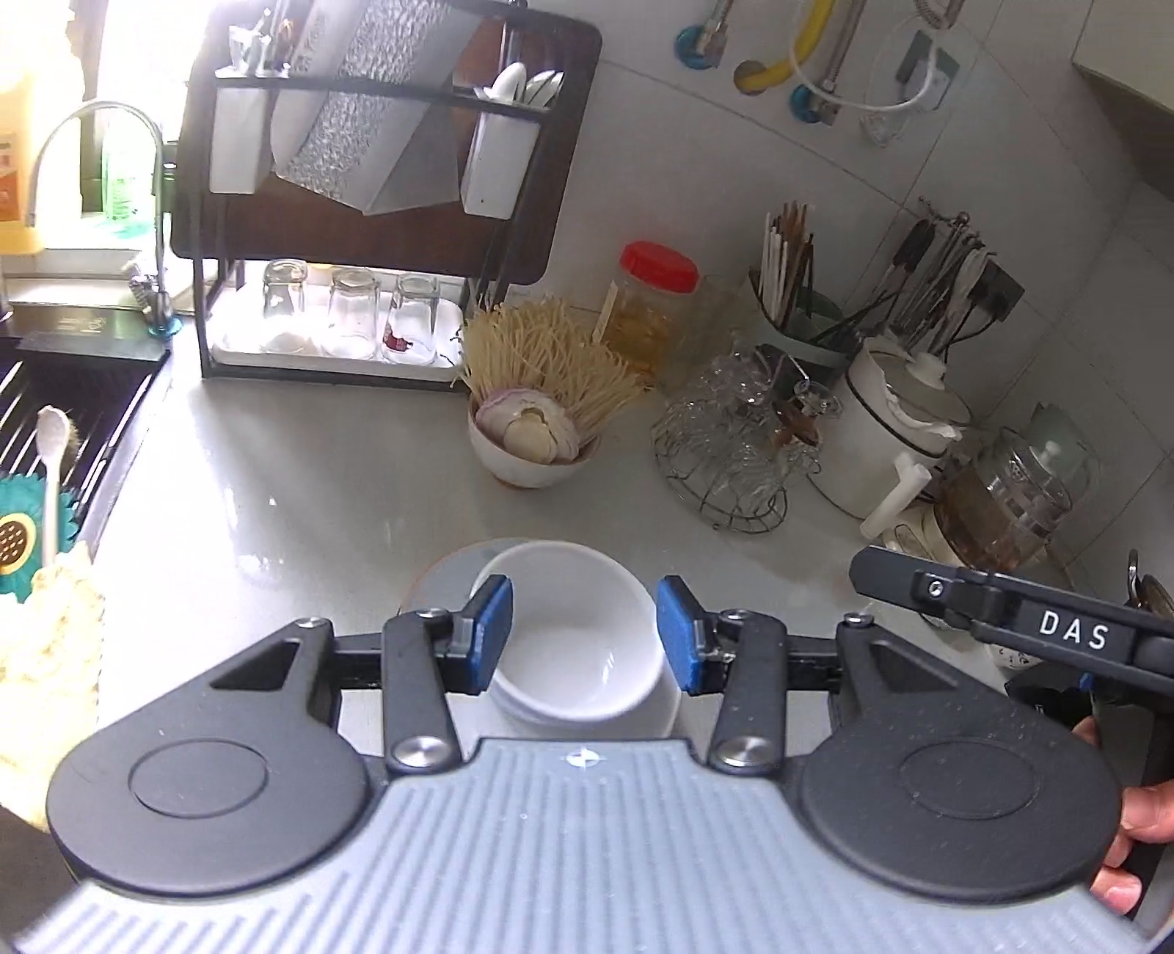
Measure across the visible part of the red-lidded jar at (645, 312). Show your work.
Real size ≈ 9.4 cm
Endpoints: (607, 299), (683, 326)
Apparent size = sqrt((683 - 607)^2 + (326 - 299)^2) = 81 px
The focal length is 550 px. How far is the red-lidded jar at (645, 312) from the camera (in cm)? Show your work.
Distance from the camera = focal length * real size / apparent size = 550 * 9.4 / 81 = 63.8 cm
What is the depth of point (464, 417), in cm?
53.5
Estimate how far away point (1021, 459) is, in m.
0.50
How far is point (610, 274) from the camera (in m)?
0.65
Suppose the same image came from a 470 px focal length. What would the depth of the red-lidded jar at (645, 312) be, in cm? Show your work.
Distance from the camera = focal length * real size / apparent size = 470 * 9.4 / 81 = 54.5 cm
